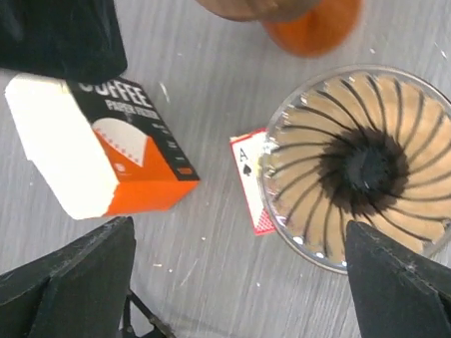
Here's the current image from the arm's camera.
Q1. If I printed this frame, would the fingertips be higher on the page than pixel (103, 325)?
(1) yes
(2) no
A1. (1) yes

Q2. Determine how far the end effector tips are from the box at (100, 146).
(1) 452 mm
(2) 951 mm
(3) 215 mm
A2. (3) 215 mm

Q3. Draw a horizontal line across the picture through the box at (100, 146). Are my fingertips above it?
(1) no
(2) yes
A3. (1) no

